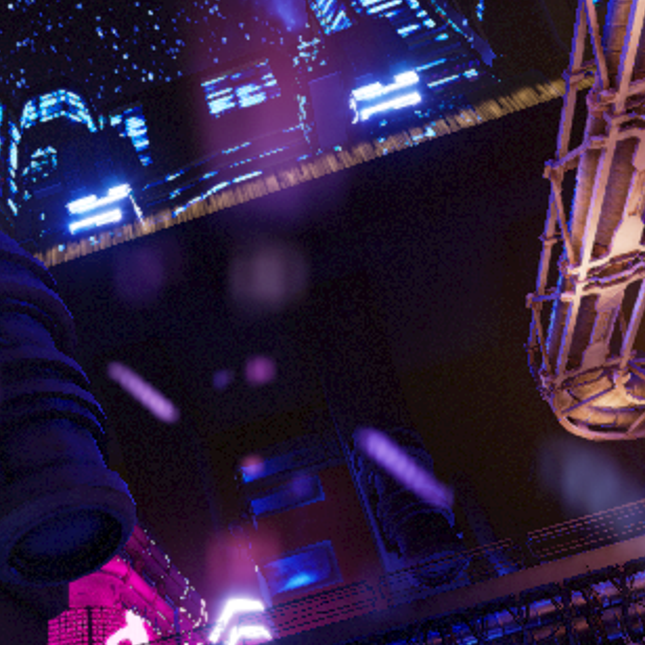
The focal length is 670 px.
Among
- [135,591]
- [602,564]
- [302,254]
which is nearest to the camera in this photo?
[602,564]

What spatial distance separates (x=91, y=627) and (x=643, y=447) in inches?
2070

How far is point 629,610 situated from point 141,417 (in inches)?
2433

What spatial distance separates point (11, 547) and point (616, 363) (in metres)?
20.3

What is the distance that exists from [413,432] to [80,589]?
39.3m

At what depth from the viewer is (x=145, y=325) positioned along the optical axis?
2982 inches

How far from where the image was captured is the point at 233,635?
57037mm

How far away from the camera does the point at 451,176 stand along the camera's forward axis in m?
79.0

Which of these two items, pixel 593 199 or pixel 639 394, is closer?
pixel 593 199

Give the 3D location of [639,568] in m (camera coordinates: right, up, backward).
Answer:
(10.88, -8.67, -23.38)

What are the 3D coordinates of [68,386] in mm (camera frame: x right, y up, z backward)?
(-4699, -1206, -11842)

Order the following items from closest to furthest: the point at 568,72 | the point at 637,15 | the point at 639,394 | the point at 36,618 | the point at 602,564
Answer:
1. the point at 36,618
2. the point at 637,15
3. the point at 568,72
4. the point at 602,564
5. the point at 639,394

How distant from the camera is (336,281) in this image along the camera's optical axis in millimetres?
78596

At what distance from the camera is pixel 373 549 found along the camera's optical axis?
71.4m

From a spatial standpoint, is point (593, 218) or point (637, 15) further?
point (593, 218)

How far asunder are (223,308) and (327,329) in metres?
12.2

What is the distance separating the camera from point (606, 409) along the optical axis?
26630 millimetres

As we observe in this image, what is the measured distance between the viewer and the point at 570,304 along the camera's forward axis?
67.9 feet

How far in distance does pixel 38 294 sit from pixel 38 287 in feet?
0.45

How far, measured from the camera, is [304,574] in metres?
70.6

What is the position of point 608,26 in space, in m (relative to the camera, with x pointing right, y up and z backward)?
(5.73, 5.88, -15.58)

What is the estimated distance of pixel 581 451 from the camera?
7619 cm

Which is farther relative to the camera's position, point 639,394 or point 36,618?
point 639,394
